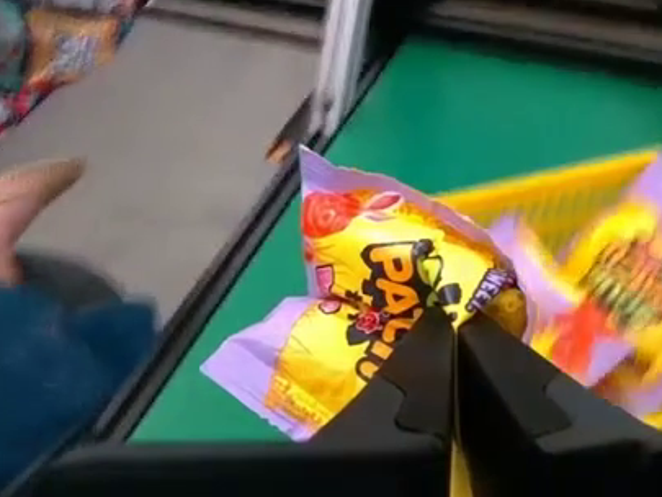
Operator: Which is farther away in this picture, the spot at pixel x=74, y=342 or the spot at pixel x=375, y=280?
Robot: the spot at pixel x=74, y=342
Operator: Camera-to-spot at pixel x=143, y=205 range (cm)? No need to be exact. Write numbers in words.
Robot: one hundred thirty-eight centimetres
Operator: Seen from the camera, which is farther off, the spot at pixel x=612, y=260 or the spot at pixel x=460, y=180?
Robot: the spot at pixel x=460, y=180
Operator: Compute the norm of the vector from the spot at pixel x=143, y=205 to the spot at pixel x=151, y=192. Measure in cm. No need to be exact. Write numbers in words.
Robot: four centimetres
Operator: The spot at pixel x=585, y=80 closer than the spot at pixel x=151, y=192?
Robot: yes
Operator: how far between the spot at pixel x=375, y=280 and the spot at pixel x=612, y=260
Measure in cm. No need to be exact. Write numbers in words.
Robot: fourteen centimetres
